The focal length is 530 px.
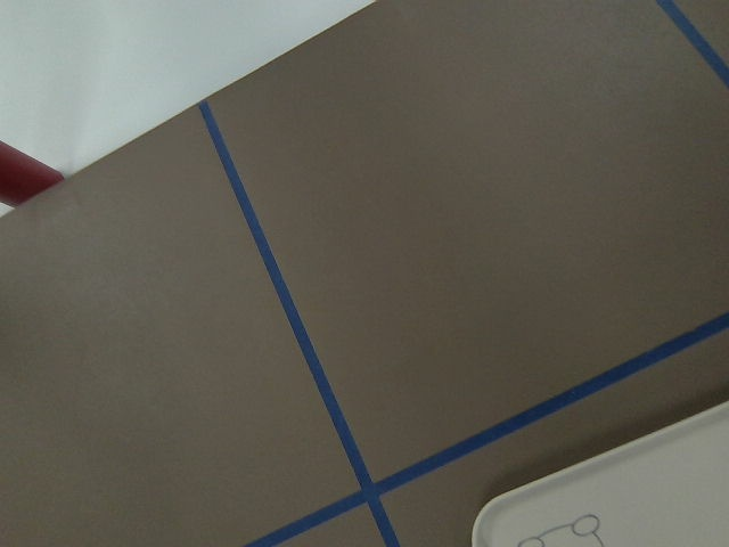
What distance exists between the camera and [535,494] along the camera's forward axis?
1.248ft

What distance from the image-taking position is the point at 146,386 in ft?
1.55

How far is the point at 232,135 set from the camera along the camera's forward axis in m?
0.51

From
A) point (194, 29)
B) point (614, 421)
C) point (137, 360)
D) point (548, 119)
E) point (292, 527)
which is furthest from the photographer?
point (194, 29)

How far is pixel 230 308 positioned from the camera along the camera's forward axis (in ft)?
1.54

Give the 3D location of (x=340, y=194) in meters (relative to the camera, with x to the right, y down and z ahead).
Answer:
(-0.022, -0.073, 0.472)

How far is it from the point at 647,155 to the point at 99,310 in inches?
19.61

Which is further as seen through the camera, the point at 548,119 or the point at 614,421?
the point at 548,119

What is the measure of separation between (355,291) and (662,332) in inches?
9.33

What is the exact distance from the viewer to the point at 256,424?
44.2 centimetres

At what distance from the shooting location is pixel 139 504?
44.9 cm

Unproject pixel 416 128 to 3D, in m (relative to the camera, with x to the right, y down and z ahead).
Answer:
(0.045, -0.132, 0.470)

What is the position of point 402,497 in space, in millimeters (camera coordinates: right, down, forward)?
(29, 169, 405)

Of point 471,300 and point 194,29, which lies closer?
point 471,300

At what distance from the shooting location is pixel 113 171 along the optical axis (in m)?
0.53

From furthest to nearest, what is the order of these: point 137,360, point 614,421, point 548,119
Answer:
1. point 137,360
2. point 548,119
3. point 614,421

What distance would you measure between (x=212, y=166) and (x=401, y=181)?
0.605ft

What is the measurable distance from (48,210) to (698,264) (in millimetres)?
592

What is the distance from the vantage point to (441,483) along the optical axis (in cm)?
40.2

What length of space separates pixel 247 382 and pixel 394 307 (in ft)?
0.46

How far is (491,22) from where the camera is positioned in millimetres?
476

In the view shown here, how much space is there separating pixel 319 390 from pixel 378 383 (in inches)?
1.97

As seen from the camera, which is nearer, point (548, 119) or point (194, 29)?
point (548, 119)
